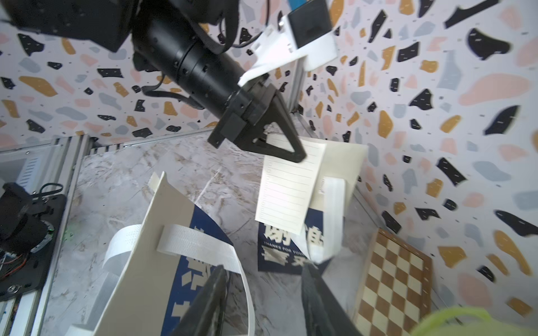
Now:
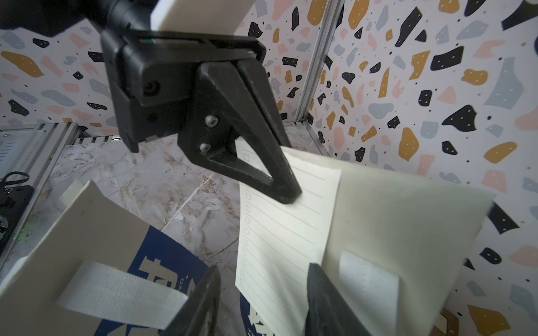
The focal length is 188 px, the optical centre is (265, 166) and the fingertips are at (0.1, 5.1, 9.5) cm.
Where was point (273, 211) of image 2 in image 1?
[288, 168]
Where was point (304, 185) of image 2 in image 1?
[308, 152]
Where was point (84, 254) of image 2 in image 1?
[165, 222]
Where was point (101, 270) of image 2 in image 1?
[180, 228]
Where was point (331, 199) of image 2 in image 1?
[321, 155]
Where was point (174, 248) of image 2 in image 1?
[210, 222]
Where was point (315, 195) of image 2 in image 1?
[313, 155]
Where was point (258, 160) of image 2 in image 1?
[285, 143]
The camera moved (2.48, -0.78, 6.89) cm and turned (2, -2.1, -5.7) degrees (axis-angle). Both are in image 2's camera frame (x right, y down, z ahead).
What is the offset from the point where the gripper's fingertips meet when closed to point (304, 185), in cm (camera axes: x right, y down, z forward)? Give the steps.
Same point in image 1: (308, 152)
Lens distortion: small, but non-square pixels can throw off triangulation
Estimated depth ≈ 10.2 cm
Right of the camera = (x - centre x) * depth / focal length = (304 - 265) * 10.2 / 188 = 2.1 cm
Down from the camera = (y - centre y) * depth / focal length = (185 - 166) * 10.2 / 188 = 1.0 cm
From the fingertips = (right, down, depth) - fingertips = (2.1, 1.0, 10.2) - (0.1, 5.1, 9.5) = (2.0, -4.1, 0.7) cm
Between the fingers? no
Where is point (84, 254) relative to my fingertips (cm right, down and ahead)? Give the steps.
Same point in image 1: (165, 222)
Lens distortion: small
Without the rotation = (165, 222) rotated by (-2, 2.1, 5.7) degrees = (167, 218)
Shift in x = 167 - 84 = 83 px
Pixels from centre = 167 - 265 = -98 px
Depth = (focal length * move right - pixels from centre * move ahead) / shift = (188 * 2.48 - (-98) * 6.89) / 83 = (466.24 - (-675.22)) / 83 = 1141.46 / 83 = 13.8 cm
Right of the camera ≈ -13.3 cm
Down from the camera ≈ 6.0 cm
From the fingertips = (right, down, depth) - fingertips = (-13.3, 6.0, 13.8) - (0.1, 5.1, 9.5) = (-13.4, 0.9, 4.3) cm
Between the fingers? no
